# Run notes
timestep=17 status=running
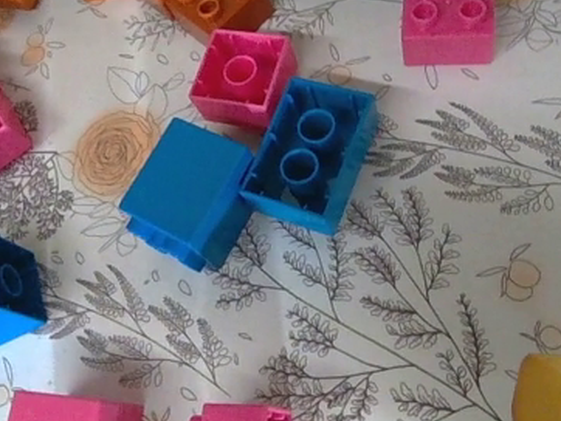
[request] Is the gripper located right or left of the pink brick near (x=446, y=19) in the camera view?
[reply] left
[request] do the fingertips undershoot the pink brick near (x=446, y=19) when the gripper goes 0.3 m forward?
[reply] no
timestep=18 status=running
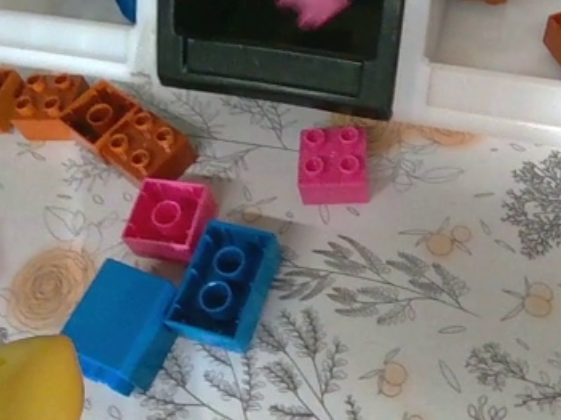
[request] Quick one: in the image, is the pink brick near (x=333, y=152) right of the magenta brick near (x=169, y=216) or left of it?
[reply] right
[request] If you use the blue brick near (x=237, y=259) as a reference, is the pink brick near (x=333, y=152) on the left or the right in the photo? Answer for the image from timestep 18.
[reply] right
